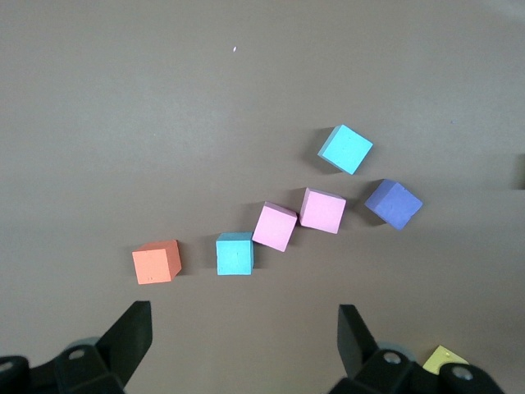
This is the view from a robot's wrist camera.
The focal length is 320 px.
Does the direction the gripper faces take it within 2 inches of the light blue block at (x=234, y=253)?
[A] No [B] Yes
A

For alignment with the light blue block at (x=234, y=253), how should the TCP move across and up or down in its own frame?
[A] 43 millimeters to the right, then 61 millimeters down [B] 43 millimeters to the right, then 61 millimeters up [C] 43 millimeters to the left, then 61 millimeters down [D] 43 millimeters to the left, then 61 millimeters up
C

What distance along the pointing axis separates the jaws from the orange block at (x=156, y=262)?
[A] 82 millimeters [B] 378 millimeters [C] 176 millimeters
B

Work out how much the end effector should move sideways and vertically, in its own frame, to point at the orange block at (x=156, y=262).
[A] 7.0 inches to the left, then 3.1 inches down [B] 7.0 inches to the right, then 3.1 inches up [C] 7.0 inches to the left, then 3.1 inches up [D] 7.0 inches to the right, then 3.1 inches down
A

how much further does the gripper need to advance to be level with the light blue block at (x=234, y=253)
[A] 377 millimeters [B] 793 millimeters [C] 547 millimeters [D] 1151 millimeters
A

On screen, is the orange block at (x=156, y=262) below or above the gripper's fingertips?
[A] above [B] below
A

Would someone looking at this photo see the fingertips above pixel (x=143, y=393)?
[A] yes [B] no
A

